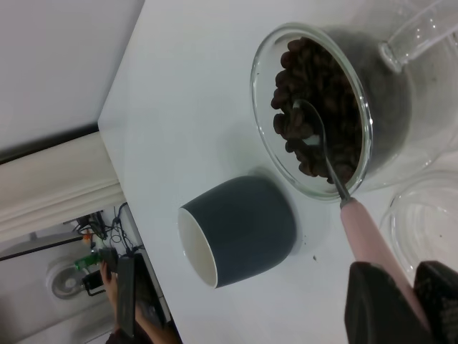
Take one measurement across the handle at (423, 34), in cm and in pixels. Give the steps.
True size ≈ 1.3 cm
Edge pixels: (411, 19), (431, 45)
Apparent size = √((431 − 411)² + (45 − 19)²) = 33 px
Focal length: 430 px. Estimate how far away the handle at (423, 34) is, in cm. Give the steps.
Depth = focal length × true size / apparent size = 430 × 1.3 / 33 = 16.9 cm
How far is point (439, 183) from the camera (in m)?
0.254
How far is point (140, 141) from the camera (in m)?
0.744
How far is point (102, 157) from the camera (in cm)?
100.3
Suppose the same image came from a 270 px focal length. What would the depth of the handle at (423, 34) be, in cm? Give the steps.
Depth = focal length × true size / apparent size = 270 × 1.3 / 33 = 10.6 cm
